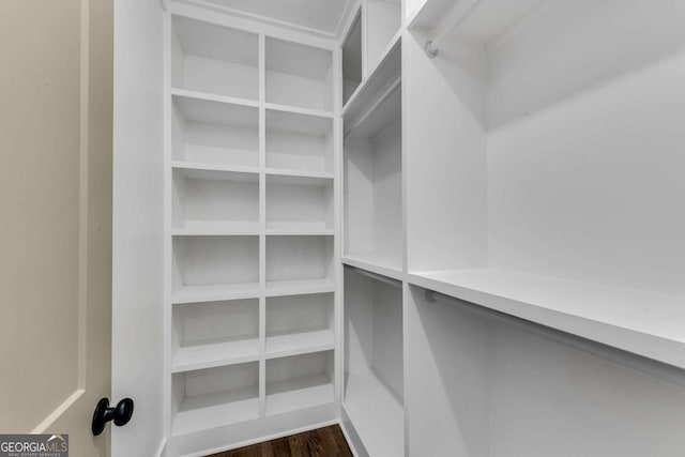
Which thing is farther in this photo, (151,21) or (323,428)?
(323,428)

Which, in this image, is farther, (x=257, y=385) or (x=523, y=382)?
(x=257, y=385)

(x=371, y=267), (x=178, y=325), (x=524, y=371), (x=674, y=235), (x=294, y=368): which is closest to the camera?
(x=674, y=235)

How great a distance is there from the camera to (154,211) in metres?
1.20

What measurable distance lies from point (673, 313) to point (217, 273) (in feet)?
6.07

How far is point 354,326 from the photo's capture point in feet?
6.01

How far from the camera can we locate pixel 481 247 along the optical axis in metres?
0.93

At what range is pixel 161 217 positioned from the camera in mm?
1294

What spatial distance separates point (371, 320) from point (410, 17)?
1751 millimetres

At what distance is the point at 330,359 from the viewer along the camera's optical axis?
173cm

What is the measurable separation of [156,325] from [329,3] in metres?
1.92

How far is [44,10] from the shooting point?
440 mm

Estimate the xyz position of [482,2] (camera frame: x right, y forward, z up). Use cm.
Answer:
(41, 73, 66)

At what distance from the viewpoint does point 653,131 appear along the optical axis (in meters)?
0.55

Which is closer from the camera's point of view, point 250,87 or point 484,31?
point 484,31

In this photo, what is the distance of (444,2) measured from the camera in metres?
0.77

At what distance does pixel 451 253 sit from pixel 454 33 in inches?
30.6

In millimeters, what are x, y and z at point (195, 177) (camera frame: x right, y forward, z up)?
(-923, 1571, 322)

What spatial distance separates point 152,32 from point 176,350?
1.63 m

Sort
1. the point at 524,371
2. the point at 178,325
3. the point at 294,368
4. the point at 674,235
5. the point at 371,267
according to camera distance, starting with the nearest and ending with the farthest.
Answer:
the point at 674,235, the point at 524,371, the point at 371,267, the point at 178,325, the point at 294,368

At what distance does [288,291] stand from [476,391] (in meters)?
1.03

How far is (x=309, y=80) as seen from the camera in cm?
184

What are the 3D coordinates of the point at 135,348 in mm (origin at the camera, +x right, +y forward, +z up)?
(-785, 949, -454)
